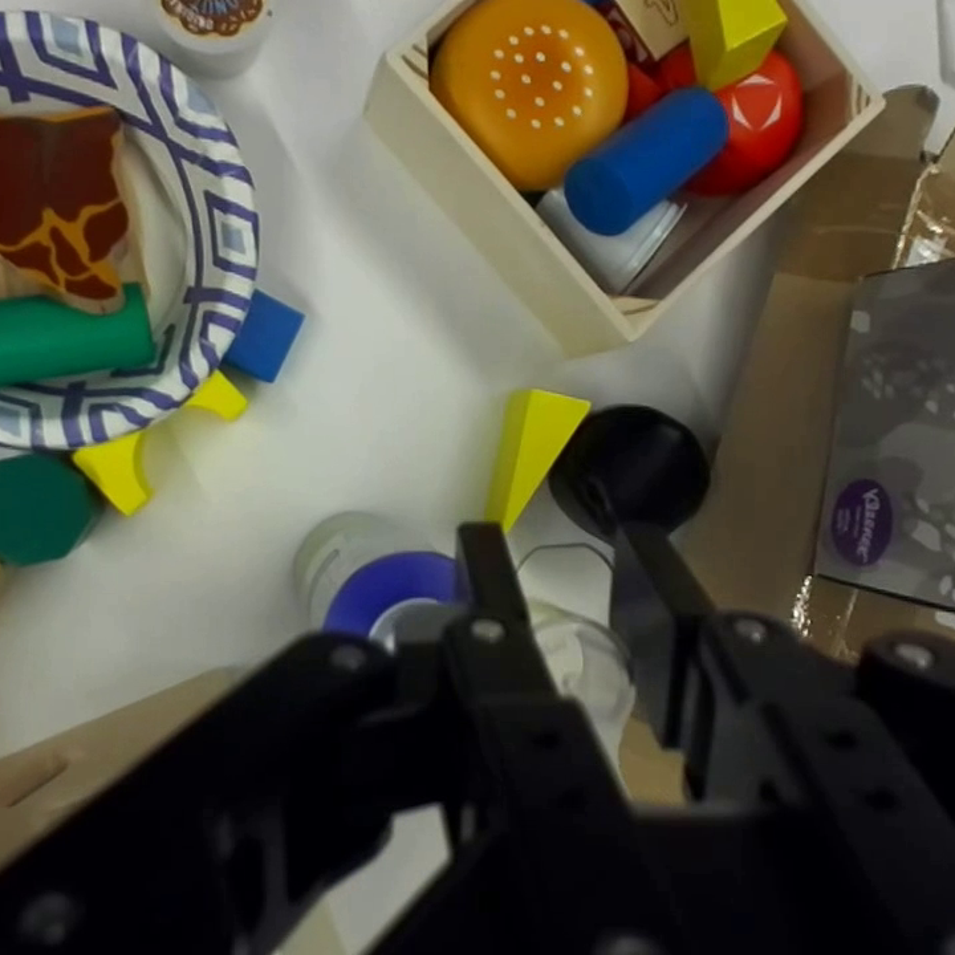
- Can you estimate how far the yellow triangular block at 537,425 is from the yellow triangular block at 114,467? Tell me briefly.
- 0.161 m or so.
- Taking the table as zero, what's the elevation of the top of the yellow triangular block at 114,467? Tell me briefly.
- Its top is 0.036 m up.
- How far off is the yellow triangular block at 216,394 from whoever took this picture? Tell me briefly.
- Close to 0.353 m.
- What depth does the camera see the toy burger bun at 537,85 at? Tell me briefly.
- 0.343 m.
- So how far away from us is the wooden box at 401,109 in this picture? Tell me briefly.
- The wooden box at 401,109 sits about 0.354 m away.
